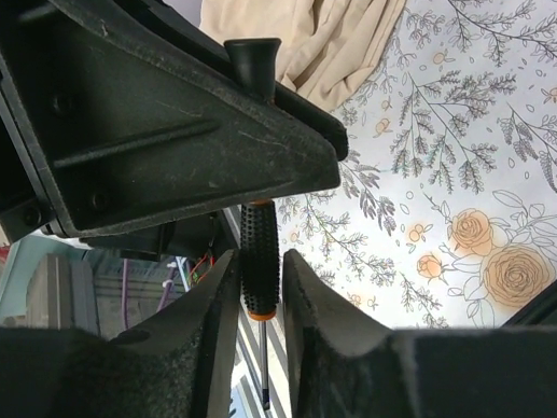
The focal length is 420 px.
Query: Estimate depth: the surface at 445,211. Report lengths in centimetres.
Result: 30.6
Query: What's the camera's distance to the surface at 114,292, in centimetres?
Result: 81.8
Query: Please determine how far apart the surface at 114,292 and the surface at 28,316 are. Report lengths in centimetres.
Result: 15.6
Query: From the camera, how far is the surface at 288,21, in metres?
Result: 0.428
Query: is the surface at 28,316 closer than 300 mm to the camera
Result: nope
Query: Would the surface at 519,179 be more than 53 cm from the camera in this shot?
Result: nope
